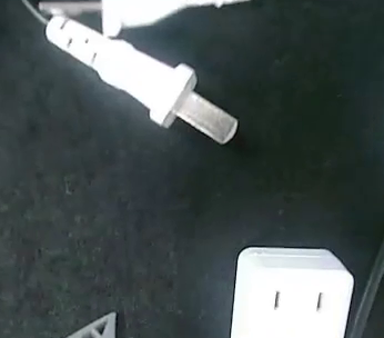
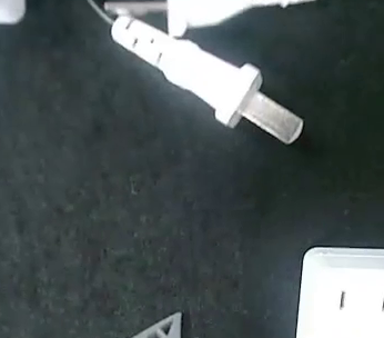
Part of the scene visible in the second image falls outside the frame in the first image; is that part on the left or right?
Left
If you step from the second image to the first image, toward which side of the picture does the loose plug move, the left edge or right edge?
Left edge
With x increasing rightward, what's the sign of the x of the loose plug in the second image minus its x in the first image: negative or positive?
Positive
